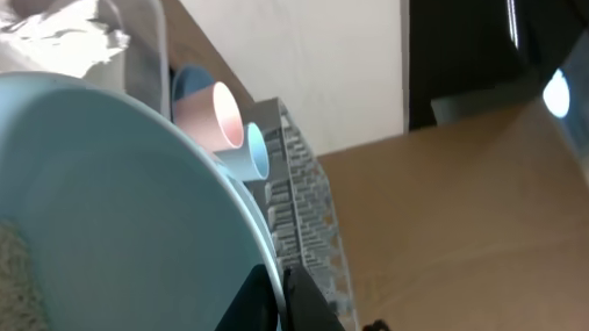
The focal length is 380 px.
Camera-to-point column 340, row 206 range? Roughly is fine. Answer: It's about 123 cm away.
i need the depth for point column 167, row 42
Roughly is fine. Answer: 51 cm, roughly.
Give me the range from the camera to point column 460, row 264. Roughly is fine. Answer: Roughly 108 cm from the viewpoint.
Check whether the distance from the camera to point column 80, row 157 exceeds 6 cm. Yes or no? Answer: Yes
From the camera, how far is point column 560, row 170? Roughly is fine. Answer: Approximately 109 cm.
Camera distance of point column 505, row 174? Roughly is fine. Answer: 113 cm, roughly.
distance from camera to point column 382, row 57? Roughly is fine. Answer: 87 cm, roughly.
